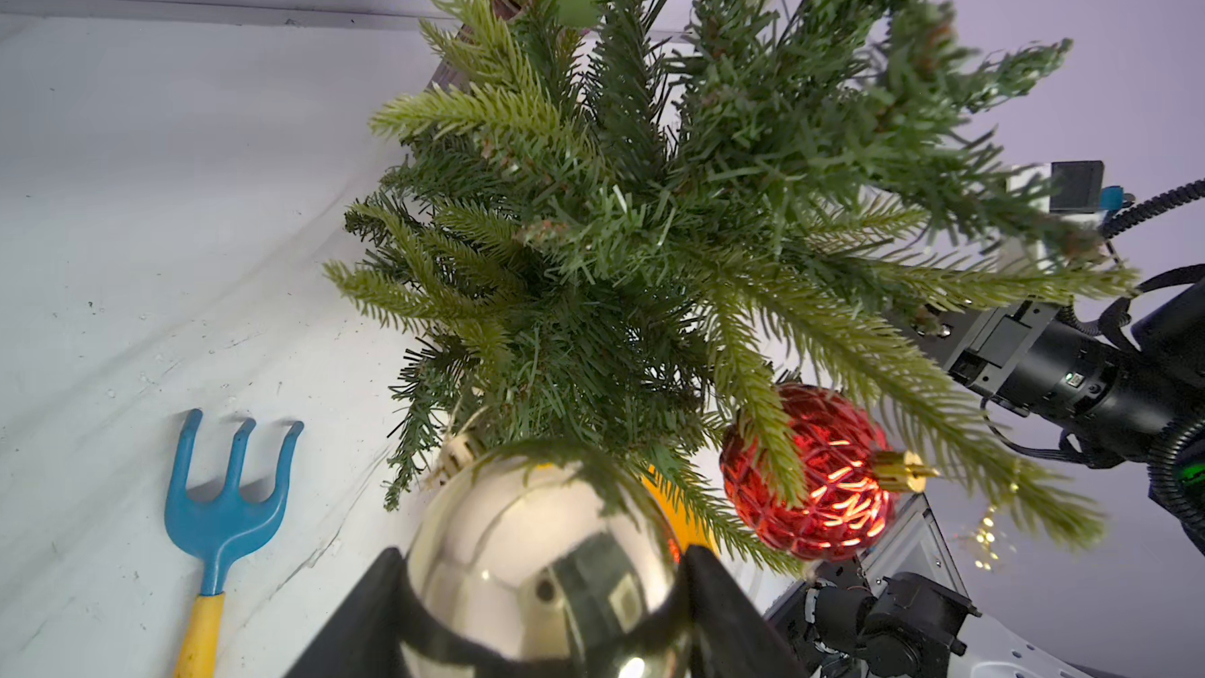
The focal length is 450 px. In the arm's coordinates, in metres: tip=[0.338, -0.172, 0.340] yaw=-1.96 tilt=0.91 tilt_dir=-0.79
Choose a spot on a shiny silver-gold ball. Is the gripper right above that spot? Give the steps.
Shiny silver-gold ball: pixel (530, 519)
Going straight down, the gripper lands at: (551, 573)
Offset right in the image ≈ -0.015 m
Offset up in the image ≈ 0.010 m
Image right, in the arm's axes = (cos(yaw), sin(yaw)) = (cos(-1.96), sin(-1.96)) = (-0.379, -0.925)
Image up, in the arm's axes = (-sin(yaw), cos(yaw)) = (0.925, -0.379)
Move = offset right · image right + offset up · image up = -0.015 · (-0.379, -0.925) + 0.010 · (0.925, -0.379) = (0.015, 0.010) m
New position = tip + move = (0.338, -0.172) + (0.015, 0.010) = (0.353, -0.162) m
Length of the move = √(0.015² + 0.010²) = 0.018 m
Lined up (within 0.02 m)? 0.018 < 0.02, so yes
